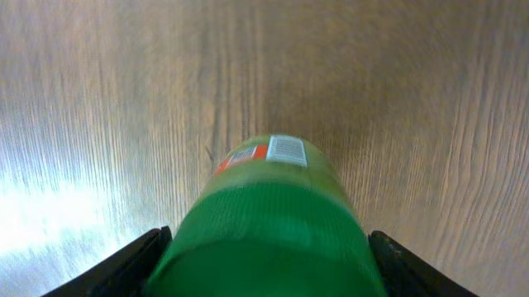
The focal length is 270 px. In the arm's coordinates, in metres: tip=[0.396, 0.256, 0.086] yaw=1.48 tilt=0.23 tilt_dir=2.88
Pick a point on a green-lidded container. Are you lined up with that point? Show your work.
Green-lidded container: pixel (270, 240)
Spot straight below the gripper: (257, 171)
Error right in the image ≈ 0.002 m
Error up in the image ≈ 0.016 m, after correcting for the viewing angle (in raw pixels, the point is below the landing spot)
Image right, in the arm's axes = (cos(yaw), sin(yaw)) = (cos(1.48), sin(1.48)) = (0.091, 0.996)
Image up, in the arm's axes = (-sin(yaw), cos(yaw)) = (-0.996, 0.091)
Move = error right × image right + error up × image up = 0.002 × (0.091, 0.996) + 0.016 × (-0.996, 0.091) = (-0.016, 0.003) m
Target = tip + move = (0.396, 0.256) + (-0.016, 0.003) = (0.380, 0.259) m
Length of the move = √((-0.016)² + 0.003²) = 0.016 m
Lined up (within 0.02 m)? 0.016 < 0.02, so yes
